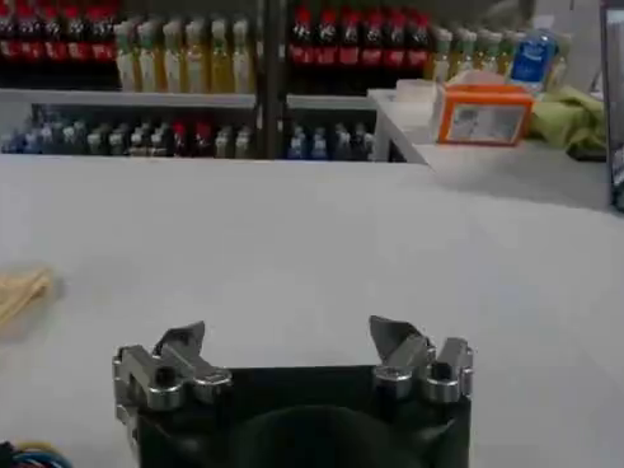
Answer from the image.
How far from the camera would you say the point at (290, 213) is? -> Roughly 1.7 feet
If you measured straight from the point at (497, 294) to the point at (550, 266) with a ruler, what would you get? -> Roughly 0.3 feet
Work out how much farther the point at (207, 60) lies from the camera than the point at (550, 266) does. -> Roughly 2.8 feet
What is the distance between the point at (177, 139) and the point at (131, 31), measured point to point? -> Roughly 1.1 feet
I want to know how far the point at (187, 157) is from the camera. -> Roughly 4.6 feet
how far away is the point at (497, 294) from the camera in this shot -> Roughly 1.3 feet
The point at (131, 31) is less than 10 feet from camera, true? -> Yep
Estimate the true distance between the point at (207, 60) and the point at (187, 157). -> Roughly 1.0 feet
